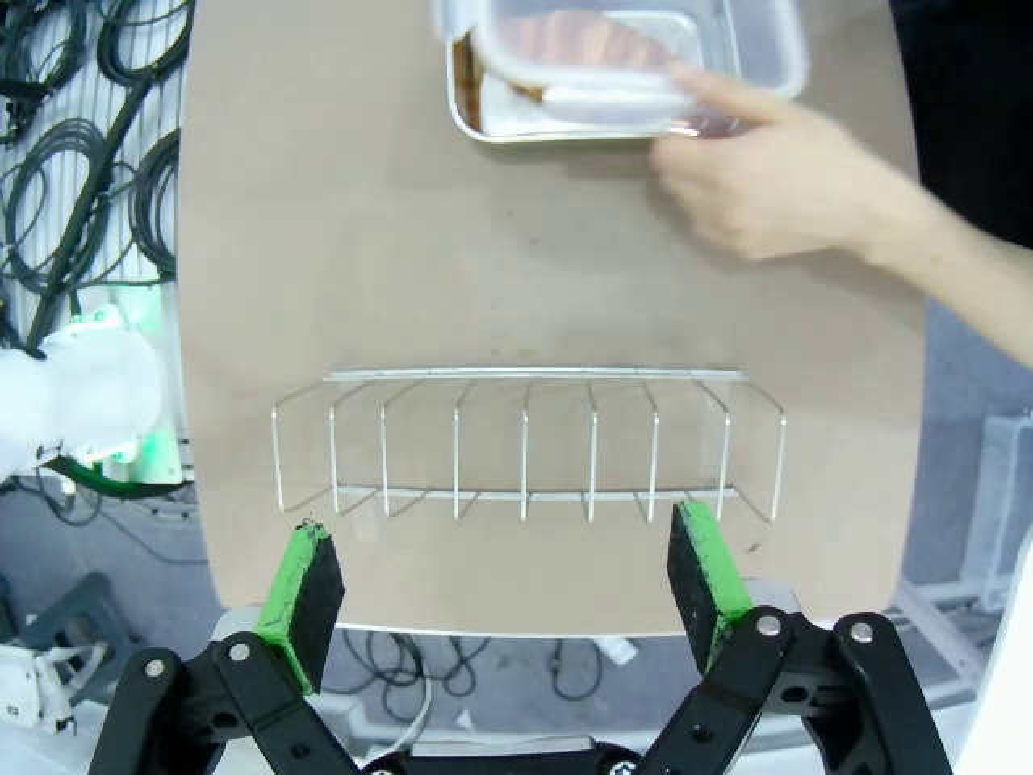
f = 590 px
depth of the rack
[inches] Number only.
16.3
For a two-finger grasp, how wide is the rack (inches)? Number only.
4.3
